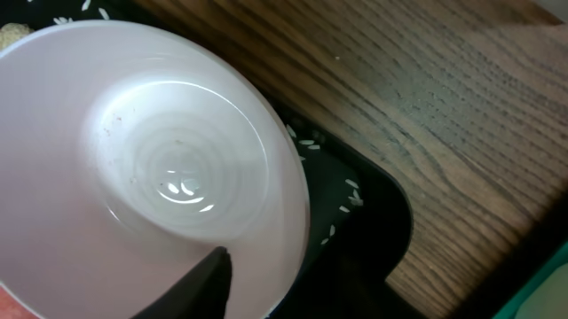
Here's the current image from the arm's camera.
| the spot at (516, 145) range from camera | 0.13 meters |
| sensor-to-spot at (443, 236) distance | 0.15 meters |
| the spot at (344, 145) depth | 0.14 meters |
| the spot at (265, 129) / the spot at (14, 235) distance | 0.11 meters |
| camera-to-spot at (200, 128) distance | 0.13 meters |
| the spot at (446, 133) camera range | 0.13 meters |
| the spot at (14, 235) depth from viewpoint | 0.11 meters |
